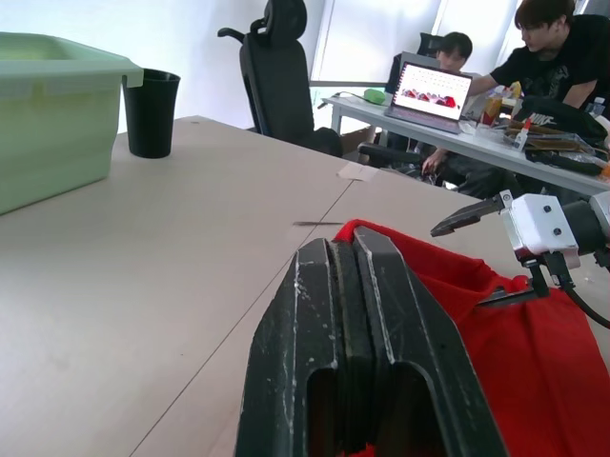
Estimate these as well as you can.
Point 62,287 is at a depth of 0.29 m.
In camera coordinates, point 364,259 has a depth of 0.08 m.
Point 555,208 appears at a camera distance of 0.30 m.
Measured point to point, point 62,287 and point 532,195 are 0.39 m apart.
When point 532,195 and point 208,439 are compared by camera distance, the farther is point 532,195.
